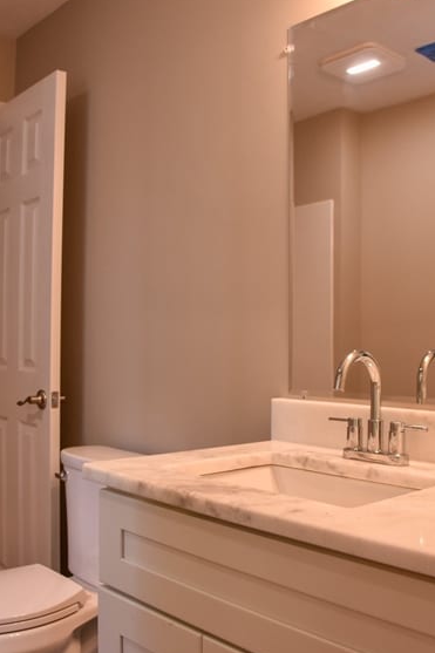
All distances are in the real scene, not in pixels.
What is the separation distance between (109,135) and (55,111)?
0.20 meters

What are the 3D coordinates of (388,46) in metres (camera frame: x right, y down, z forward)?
(0.38, -0.63, 1.58)

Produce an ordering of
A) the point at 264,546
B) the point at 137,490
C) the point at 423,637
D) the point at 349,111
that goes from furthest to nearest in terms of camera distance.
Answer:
the point at 349,111 > the point at 137,490 > the point at 264,546 > the point at 423,637

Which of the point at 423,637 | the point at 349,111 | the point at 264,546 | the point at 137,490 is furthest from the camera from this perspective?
the point at 349,111

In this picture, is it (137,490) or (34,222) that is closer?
(137,490)

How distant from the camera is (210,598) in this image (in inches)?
43.2

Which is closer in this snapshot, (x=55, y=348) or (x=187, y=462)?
(x=187, y=462)

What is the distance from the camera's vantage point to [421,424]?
148cm

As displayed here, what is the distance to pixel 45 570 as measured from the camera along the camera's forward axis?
6.39 ft

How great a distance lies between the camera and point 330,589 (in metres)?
0.92

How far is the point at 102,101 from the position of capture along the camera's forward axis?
2462 mm

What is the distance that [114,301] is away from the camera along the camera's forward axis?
238 centimetres

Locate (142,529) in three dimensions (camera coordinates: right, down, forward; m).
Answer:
(-0.14, 0.36, 1.24)

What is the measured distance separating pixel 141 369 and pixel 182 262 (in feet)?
1.30

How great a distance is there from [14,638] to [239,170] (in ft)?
4.29

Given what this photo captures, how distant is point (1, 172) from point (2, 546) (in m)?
1.47

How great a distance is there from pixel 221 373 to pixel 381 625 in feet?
3.74

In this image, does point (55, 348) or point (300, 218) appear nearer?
point (300, 218)

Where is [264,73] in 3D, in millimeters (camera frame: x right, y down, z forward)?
(123, -670, 1851)

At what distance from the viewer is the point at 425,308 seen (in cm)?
150

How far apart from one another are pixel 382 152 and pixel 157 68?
3.12 ft

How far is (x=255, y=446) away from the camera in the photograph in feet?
5.47

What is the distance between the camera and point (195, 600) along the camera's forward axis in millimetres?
1125
